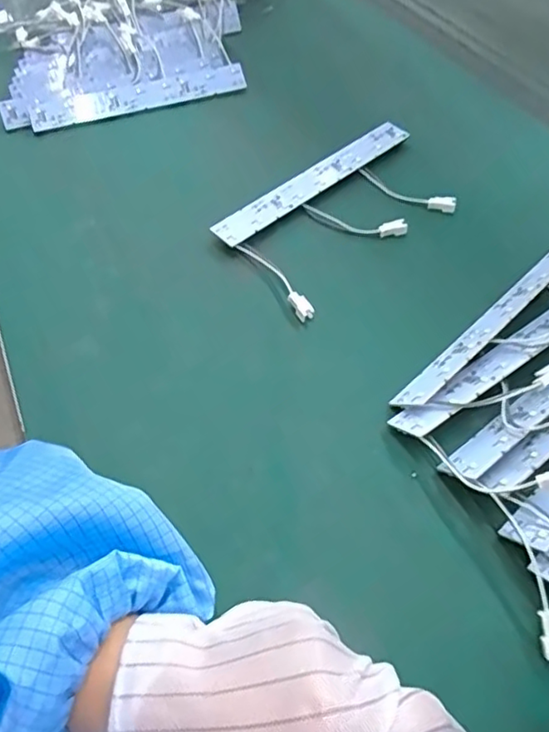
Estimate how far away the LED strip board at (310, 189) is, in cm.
44.5
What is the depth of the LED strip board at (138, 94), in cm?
53.9
